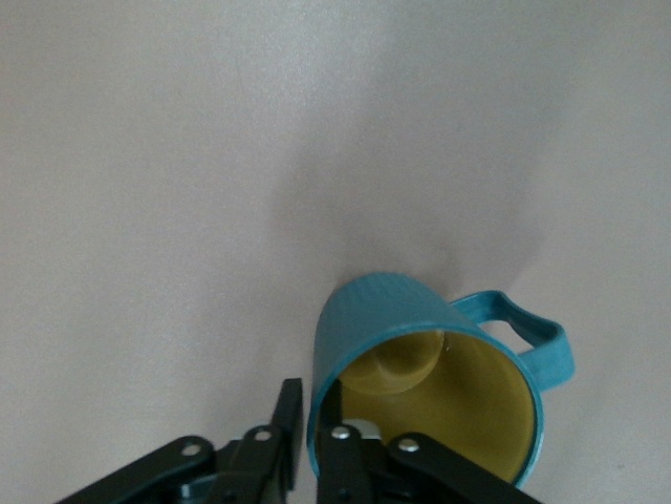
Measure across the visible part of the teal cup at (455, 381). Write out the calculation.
True size ≈ 8.7 cm
Edges: (313, 370), (546, 389)
Size in pixels = √((546 − 313)² + (389 − 370)²) = 234 px
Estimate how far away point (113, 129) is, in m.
0.204
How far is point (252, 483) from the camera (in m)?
0.089
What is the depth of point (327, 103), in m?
0.208
